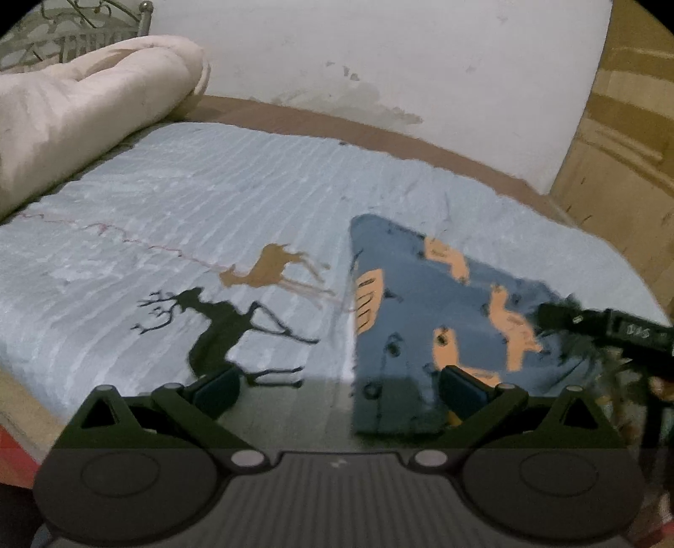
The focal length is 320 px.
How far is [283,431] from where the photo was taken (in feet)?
0.434

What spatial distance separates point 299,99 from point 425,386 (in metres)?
1.460

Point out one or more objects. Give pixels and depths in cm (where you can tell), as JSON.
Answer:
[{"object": "blue pants", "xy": [421, 321], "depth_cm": 19.0}, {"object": "rolled cream blanket", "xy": [84, 110]}]

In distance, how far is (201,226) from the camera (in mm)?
265

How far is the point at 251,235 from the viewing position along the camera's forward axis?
0.267 metres

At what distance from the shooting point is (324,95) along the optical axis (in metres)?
1.224

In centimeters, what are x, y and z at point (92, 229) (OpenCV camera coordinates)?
(-24.5, -6.2, 23.3)

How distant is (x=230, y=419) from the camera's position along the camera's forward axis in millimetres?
130

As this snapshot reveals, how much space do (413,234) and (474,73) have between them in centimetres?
130.2

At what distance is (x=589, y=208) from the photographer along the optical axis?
0.949 metres

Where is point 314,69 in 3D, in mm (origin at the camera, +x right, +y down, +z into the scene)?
(-112, -1002, 1147)

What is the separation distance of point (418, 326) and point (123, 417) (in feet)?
0.531

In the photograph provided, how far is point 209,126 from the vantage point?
1.821 ft

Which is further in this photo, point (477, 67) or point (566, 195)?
point (566, 195)

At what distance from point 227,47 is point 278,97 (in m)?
0.402

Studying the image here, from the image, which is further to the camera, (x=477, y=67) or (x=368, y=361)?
(x=477, y=67)

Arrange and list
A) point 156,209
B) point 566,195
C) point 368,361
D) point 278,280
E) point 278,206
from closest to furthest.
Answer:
point 368,361, point 278,280, point 156,209, point 278,206, point 566,195

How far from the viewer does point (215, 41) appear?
42.16 inches
